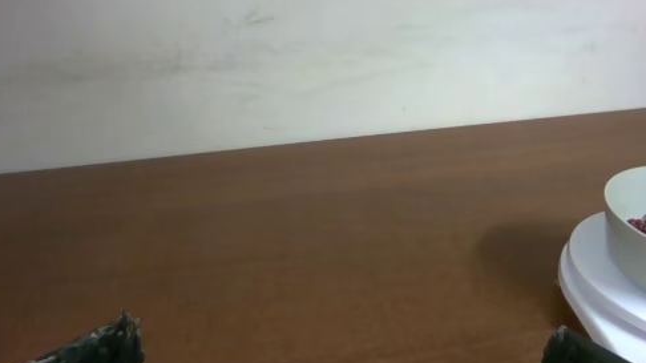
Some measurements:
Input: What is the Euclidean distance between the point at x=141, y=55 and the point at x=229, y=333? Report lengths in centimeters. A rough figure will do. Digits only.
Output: 40
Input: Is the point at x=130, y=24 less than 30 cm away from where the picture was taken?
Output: no
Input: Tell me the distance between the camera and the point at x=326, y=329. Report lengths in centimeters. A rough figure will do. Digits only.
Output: 32
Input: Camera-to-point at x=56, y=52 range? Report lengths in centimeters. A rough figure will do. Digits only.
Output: 57
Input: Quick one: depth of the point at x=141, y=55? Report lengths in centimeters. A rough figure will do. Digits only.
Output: 57
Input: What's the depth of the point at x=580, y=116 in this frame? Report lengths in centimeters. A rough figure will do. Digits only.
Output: 62
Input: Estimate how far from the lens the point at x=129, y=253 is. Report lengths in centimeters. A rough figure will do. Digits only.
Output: 43
